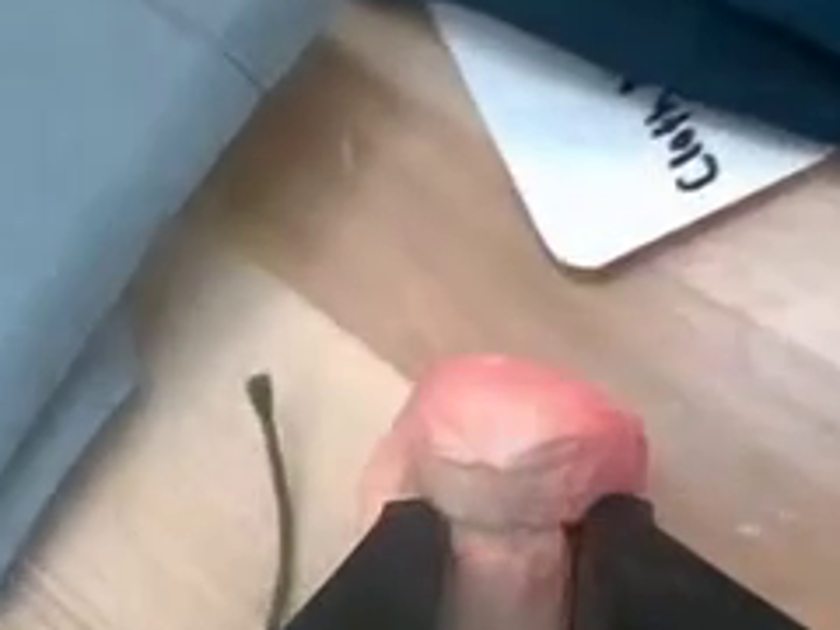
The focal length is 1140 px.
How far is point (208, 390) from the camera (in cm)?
13.3
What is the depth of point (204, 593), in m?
0.129
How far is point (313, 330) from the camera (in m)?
0.131
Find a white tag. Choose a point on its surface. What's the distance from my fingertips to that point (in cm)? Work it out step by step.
Where the fingertips would meet: pixel (505, 533), depth ≈ 10.9 cm
White tag: pixel (628, 162), depth ≈ 12.4 cm
Forward = object depth − fingertip depth = 12.4 − 10.9 = 1.5 cm
Right of the fingertips ≈ 1.5 cm
Down from the fingertips ≈ -3.8 cm
Total distance = √(forward² + right² + down²) = √(1.5² + 1.5² + (-3.8)²) = 4.4 cm
